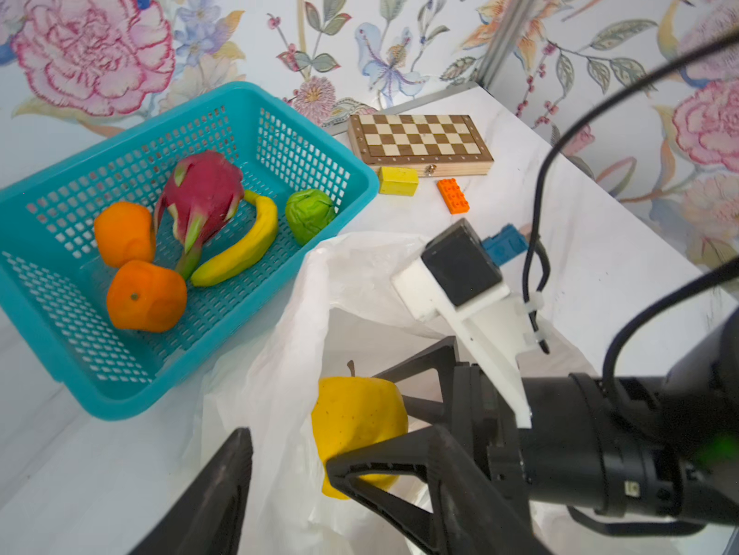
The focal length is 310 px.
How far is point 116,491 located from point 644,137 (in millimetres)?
926

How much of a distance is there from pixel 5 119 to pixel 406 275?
474 mm

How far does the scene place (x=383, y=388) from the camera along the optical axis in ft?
0.669

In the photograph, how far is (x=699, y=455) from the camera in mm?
136

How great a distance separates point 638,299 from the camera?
20.62 inches

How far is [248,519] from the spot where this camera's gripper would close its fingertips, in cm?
9.7

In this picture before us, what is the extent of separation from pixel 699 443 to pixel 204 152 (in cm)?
46.7

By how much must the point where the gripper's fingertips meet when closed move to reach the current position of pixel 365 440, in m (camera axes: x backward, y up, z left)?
(-0.089, -0.040, -0.007)

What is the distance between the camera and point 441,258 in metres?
0.152

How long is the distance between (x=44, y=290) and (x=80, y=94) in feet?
0.734

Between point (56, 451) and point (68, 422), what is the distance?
2.4 centimetres

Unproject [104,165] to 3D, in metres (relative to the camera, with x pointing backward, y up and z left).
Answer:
(-0.322, 0.119, 0.303)

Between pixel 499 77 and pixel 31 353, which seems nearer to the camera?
pixel 31 353

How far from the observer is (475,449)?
15.1cm

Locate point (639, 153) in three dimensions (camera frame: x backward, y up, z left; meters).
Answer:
(-0.639, 0.221, -0.510)

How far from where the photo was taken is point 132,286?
0.981 feet

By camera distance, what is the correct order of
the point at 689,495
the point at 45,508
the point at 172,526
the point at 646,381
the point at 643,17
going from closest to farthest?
the point at 172,526 → the point at 689,495 → the point at 646,381 → the point at 45,508 → the point at 643,17

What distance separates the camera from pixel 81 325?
0.272 m

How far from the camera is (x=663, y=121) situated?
59.6 centimetres

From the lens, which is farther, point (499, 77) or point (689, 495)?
point (499, 77)

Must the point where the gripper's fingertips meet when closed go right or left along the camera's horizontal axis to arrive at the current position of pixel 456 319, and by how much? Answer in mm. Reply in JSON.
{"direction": "right", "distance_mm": 51}

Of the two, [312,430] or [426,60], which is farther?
[426,60]

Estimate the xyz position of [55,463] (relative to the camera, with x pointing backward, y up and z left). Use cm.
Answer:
(-26.9, -16.4, 29.7)

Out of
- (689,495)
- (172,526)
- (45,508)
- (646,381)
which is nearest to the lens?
(172,526)

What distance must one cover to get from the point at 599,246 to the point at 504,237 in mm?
520

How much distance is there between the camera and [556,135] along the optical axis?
2.412 feet

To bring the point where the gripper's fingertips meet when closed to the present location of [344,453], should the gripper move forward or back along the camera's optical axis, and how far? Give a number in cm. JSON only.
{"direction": "forward", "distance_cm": 8.7}
